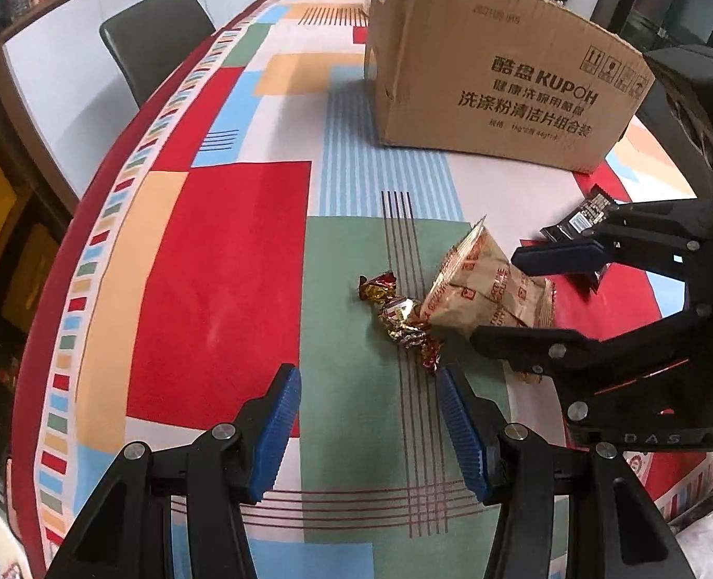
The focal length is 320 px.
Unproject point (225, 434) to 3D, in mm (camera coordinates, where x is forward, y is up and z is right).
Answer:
(74, -38, -35)

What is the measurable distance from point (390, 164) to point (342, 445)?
0.194 m

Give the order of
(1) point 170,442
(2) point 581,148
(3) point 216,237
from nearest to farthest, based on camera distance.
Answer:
(1) point 170,442 → (3) point 216,237 → (2) point 581,148

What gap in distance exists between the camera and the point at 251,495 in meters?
0.060

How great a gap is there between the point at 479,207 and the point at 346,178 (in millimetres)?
99

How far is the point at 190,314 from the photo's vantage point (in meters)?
0.163

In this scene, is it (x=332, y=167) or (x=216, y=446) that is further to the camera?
(x=332, y=167)

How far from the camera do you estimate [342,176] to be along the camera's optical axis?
8.65 inches

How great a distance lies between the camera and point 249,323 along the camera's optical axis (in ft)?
0.539

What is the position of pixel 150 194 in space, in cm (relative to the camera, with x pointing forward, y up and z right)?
(20.1, 7.3, -15.9)

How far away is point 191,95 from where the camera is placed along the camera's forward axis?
10.65 inches

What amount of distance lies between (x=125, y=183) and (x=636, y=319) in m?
0.433

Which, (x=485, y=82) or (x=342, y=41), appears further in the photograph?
(x=342, y=41)

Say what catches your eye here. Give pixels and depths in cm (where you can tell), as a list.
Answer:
- cardboard box (498, 77): 17.1 cm
- dark chair (160, 40)
- tablecloth (228, 274): 17.7 cm

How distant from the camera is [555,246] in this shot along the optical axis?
5.59 inches

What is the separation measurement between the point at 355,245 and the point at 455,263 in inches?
2.66

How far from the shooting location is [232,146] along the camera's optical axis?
9.06 inches

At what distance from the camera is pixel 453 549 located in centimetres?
11.5
